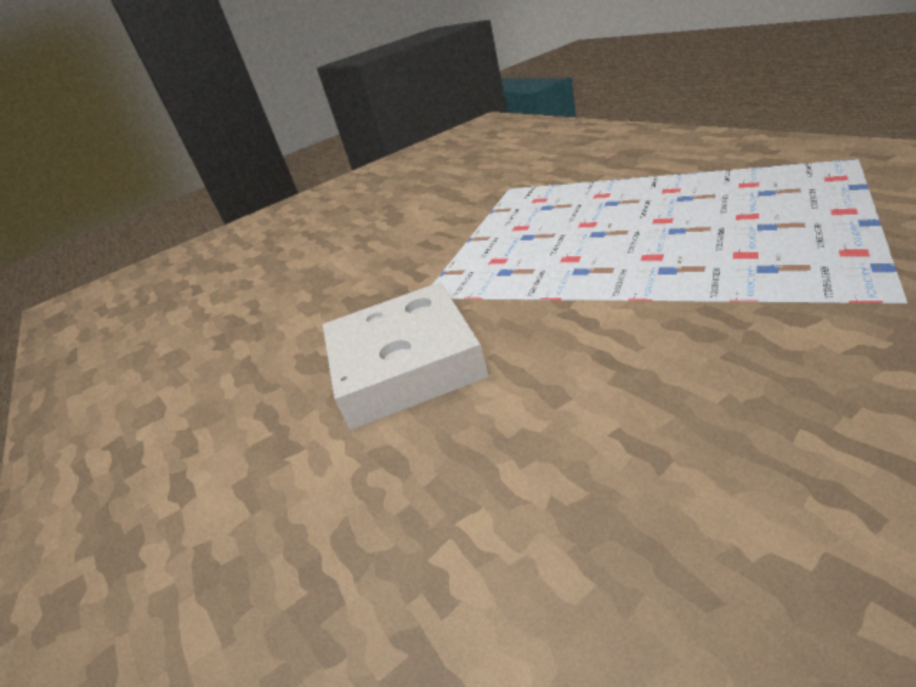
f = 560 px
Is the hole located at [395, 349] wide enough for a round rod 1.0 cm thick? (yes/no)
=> Yes
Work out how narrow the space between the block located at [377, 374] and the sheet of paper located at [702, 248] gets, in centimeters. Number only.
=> 1.6
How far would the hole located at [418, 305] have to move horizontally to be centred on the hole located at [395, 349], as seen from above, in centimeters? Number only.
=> 4.9
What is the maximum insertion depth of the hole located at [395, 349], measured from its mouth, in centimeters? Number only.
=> 0.7
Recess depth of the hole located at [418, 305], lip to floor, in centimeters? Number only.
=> 0.7
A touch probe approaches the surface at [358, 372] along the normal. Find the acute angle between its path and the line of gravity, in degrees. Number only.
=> 0
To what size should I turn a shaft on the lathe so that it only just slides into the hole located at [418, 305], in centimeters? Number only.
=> 1.9
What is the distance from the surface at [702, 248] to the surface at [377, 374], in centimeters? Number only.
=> 24.3
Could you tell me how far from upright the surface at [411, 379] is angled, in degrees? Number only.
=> 0
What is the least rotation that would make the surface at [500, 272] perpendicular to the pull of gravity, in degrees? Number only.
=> 0
